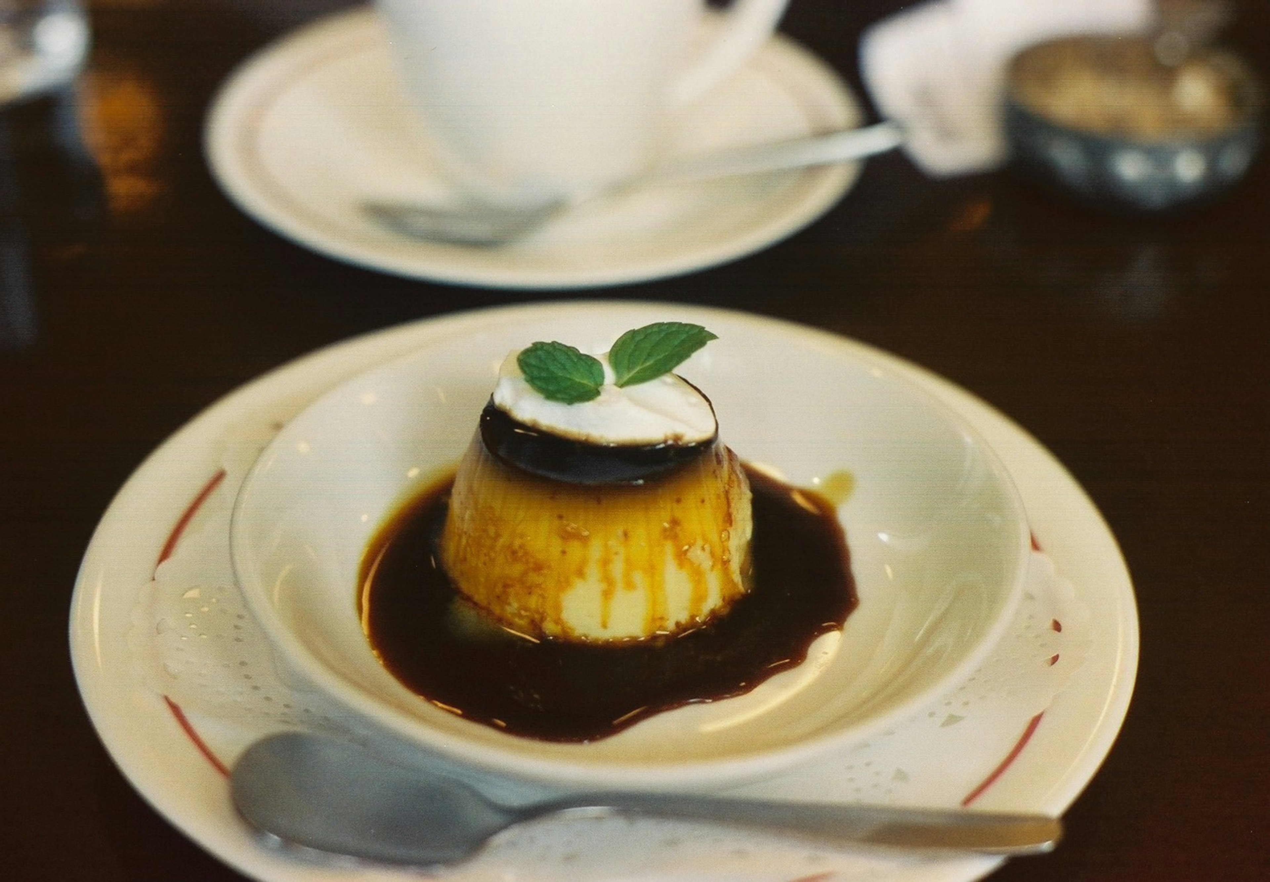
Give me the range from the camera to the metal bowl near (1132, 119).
~57 cm
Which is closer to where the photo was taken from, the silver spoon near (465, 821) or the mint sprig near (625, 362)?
the silver spoon
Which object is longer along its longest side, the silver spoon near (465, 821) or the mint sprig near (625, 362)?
the silver spoon
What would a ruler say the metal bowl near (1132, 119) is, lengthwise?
~7 cm
